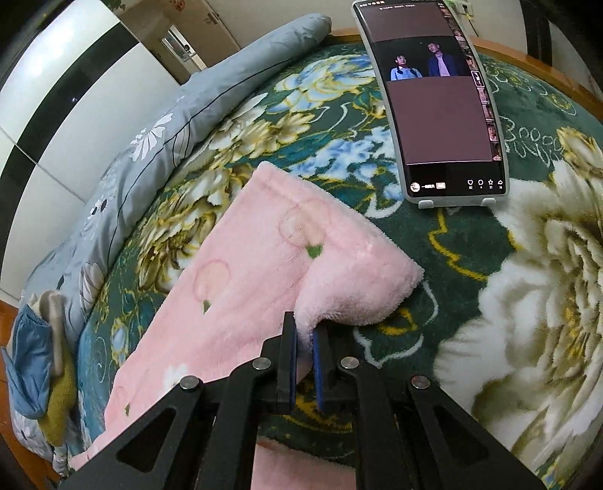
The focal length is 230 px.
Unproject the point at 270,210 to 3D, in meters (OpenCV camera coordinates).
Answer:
(-0.022, -0.036, 0.167)

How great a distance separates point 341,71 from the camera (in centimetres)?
25.7

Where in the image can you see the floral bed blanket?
[528,264]

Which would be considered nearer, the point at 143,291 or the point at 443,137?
the point at 443,137

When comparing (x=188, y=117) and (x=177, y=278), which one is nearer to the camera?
(x=177, y=278)

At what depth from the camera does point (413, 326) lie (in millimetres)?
110

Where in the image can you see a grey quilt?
[151,151]

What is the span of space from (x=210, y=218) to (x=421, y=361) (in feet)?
0.723

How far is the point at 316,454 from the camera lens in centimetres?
9.8

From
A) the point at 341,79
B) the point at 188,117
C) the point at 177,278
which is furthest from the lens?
the point at 188,117

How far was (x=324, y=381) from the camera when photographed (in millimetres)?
70

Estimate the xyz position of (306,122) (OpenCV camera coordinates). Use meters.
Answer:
(0.007, -0.153, 0.228)

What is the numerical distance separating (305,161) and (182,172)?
229 mm

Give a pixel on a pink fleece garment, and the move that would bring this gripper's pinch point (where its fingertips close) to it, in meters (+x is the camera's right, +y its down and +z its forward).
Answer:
(241, 287), offset (-0.041, -0.017, 0.025)

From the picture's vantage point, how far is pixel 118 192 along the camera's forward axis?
0.301 metres

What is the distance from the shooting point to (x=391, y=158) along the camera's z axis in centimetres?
16.1

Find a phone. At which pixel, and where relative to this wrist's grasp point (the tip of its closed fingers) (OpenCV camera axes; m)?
(437, 102), offset (0.081, -0.130, -0.033)

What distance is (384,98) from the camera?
112 millimetres

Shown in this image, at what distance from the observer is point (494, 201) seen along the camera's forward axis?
0.099 metres

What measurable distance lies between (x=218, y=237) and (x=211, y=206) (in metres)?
0.065

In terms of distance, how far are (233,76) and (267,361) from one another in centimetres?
44.7
